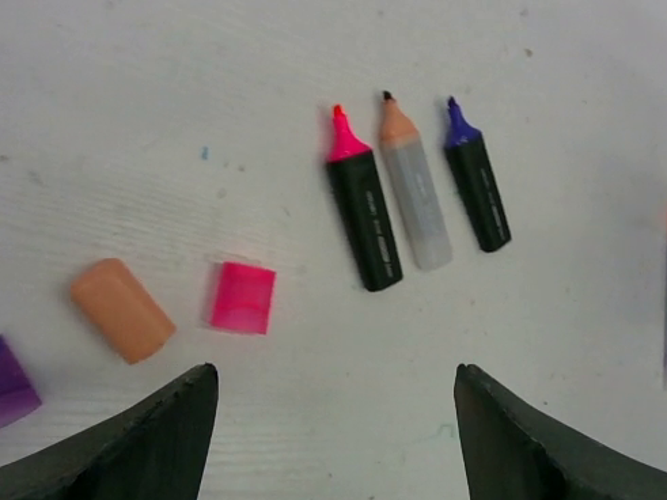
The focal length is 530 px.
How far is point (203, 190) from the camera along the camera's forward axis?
248 mm

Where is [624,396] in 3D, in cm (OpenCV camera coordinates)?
(24.7, 12.4, 42.4)

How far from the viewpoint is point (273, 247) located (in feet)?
0.87

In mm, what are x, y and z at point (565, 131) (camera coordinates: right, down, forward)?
(174, -89, 389)

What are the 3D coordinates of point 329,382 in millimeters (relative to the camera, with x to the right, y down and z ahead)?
(-2, 70, 278)

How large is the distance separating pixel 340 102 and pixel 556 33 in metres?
0.20

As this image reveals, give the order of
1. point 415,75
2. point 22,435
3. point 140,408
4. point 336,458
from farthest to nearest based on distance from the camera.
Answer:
point 415,75
point 336,458
point 22,435
point 140,408

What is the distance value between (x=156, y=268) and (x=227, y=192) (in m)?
0.05

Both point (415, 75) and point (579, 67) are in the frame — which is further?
point (579, 67)

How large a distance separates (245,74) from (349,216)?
0.279ft

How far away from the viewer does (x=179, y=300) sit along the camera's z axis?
241mm

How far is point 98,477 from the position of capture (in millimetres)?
79

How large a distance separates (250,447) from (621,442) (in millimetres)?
336

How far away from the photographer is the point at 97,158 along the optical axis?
22.6 cm

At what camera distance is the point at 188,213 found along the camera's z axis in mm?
244

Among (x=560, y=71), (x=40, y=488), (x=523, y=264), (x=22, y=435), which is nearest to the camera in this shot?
(x=40, y=488)

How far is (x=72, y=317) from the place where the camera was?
219mm

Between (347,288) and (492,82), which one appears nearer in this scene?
(347,288)

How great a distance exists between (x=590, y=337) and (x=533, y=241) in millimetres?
103

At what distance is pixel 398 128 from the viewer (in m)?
0.29

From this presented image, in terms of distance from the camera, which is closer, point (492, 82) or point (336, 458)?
point (336, 458)

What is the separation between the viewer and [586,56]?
15.92 inches

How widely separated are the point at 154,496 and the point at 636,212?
455 millimetres
